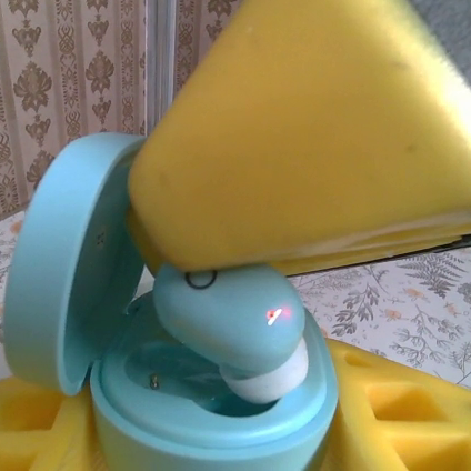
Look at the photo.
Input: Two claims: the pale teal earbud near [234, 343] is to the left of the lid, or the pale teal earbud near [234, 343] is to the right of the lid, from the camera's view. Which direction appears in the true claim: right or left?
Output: Right.
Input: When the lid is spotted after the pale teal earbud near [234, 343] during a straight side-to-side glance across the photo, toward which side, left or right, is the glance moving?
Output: Left.
